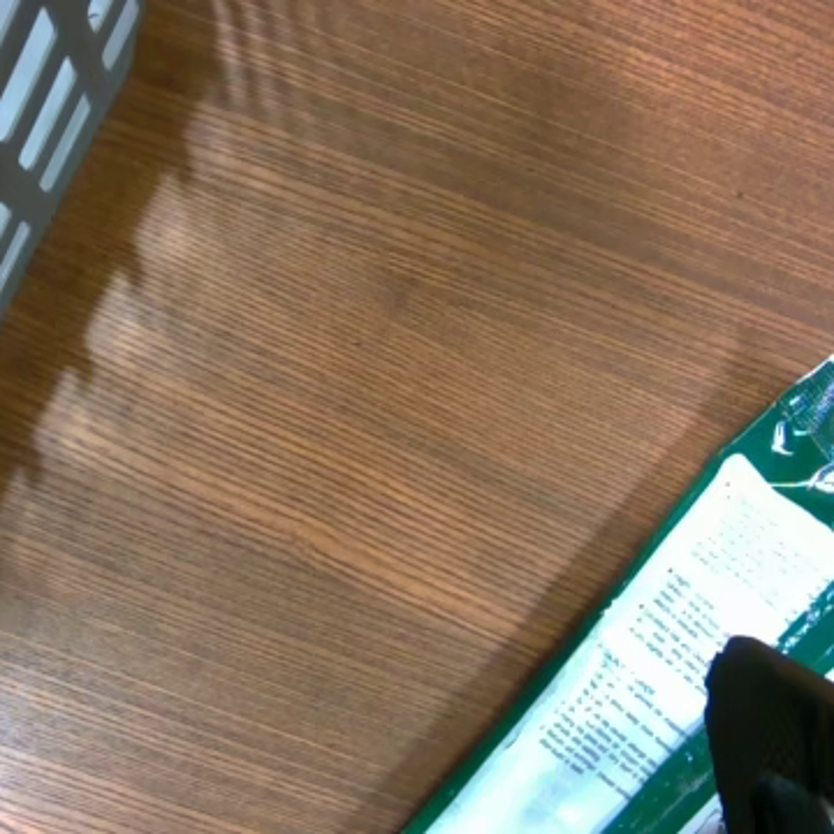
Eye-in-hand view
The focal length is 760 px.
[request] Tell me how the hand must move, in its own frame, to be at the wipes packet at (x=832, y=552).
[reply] Right: 17.2cm; down: 7.7cm; forward: 13.3cm.
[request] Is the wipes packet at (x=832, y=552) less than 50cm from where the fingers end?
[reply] Yes.
